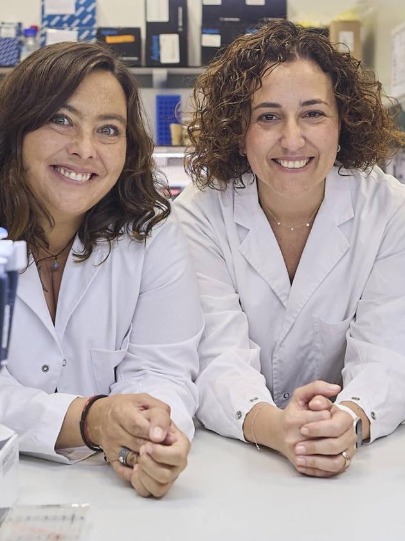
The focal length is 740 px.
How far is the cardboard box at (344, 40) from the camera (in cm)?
408.6
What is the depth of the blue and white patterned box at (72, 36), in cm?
402.0
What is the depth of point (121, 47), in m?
4.031
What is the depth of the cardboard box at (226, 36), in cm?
407.0
